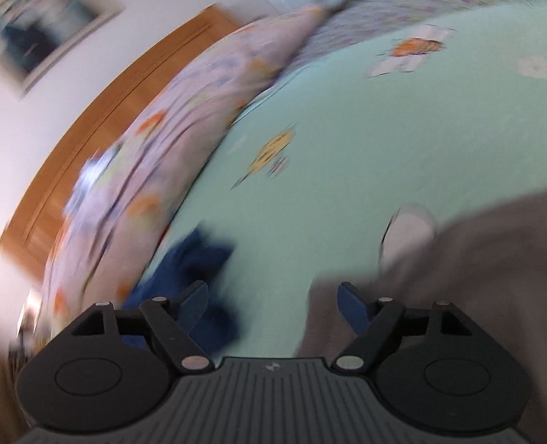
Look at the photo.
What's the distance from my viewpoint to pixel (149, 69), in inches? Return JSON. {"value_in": 41.5}
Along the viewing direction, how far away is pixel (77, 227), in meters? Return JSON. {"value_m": 0.601}
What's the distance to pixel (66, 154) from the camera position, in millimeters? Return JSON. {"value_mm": 846}
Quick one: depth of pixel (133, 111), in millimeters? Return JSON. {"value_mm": 1027}
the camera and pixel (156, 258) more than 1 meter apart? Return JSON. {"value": false}
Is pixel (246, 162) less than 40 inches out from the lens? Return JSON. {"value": true}
